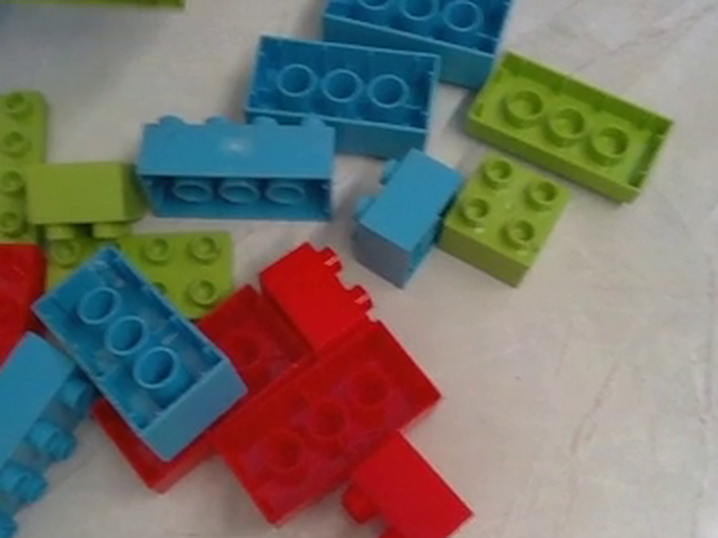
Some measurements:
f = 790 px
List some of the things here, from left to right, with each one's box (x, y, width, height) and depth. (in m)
green toy brick: [26, 161, 121, 73], 0.257 m
blue toy brick: [34, 248, 212, 211], 0.219 m
red toy brick: [95, 286, 214, 208], 0.247 m
green toy brick: [117, 232, 117, 86], 0.267 m
blue toy brick: [137, 117, 198, 103], 0.256 m
red toy brick: [214, 322, 226, 202], 0.235 m
blue toy brick: [246, 36, 194, 123], 0.267 m
red toy brick: [258, 244, 113, 107], 0.242 m
blue toy brick: [353, 151, 111, 135], 0.245 m
green toy brick: [438, 155, 131, 131], 0.257 m
green toy brick: [468, 52, 204, 149], 0.276 m

